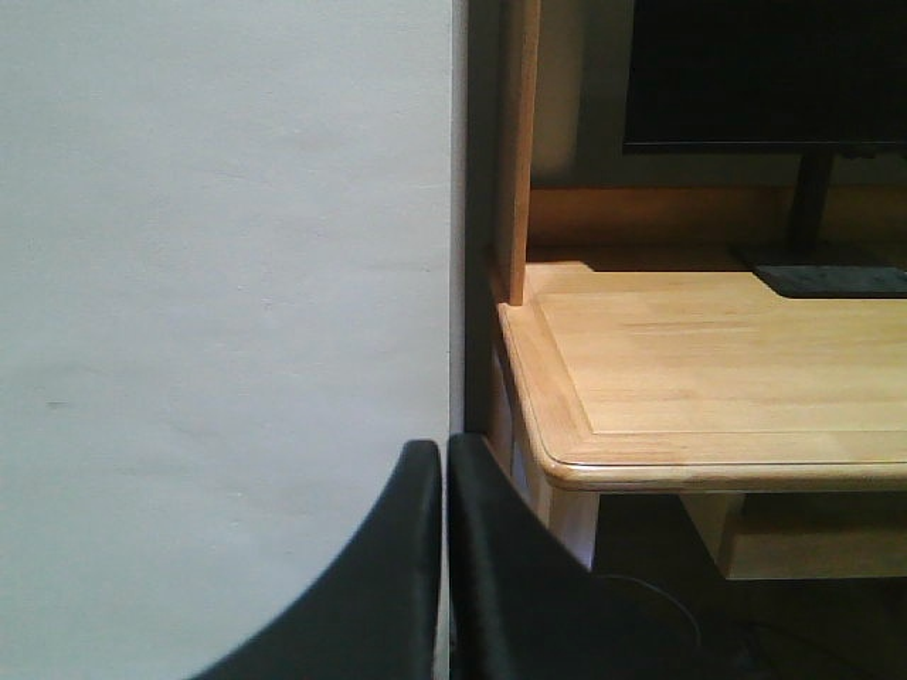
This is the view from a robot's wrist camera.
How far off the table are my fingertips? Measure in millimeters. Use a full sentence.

To bring its tips level with the table, the hand must descend 223 mm.

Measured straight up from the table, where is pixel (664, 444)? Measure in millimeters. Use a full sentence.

Measured up from the table, pixel (664, 444) is at 0 mm.

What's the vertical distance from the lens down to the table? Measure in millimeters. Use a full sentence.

The lens's height over the table is 297 mm.

